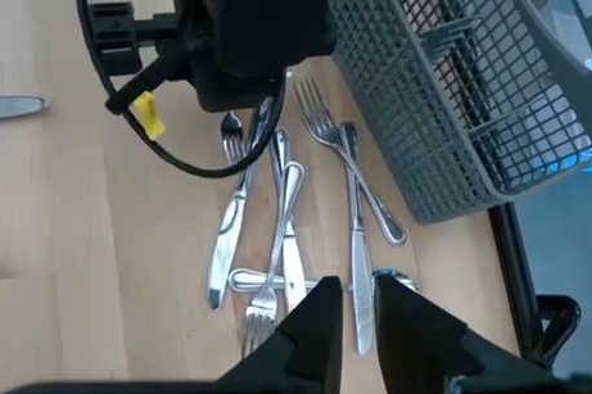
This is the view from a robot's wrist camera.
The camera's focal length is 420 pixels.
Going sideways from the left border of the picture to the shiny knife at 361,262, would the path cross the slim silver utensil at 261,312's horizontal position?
yes
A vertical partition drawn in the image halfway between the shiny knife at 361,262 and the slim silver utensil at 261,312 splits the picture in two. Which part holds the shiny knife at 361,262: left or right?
right
